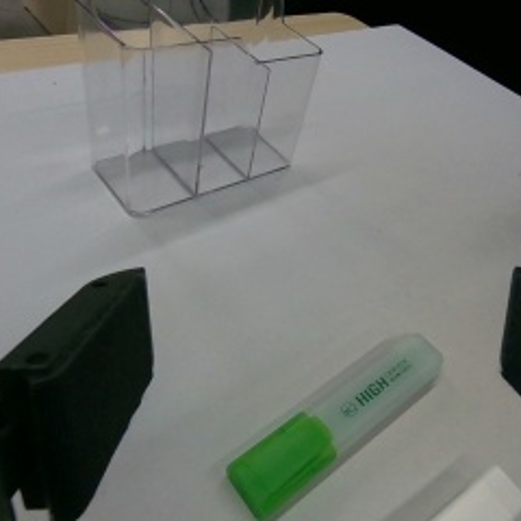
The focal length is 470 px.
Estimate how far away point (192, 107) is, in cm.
24.9
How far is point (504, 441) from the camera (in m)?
0.228
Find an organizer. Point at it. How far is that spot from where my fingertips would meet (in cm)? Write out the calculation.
Where the fingertips would meet: at (331, 291), depth ≈ 11.4 cm
Organizer: at (200, 68), depth ≈ 23.6 cm
Forward = object depth - fingertip depth = 23.6 - 11.4 = 12.2 cm
Right of the fingertips ≈ -5.5 cm
Down from the fingertips ≈ -10.4 cm
Straight-line distance = sqrt(forward^2 + right^2 + down^2) = sqrt(12.2^2 + (-5.5)^2 + (-10.4)^2) = 16.9 cm
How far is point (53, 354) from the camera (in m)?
0.064
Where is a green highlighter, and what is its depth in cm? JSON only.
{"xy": [370, 394], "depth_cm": 21.4}
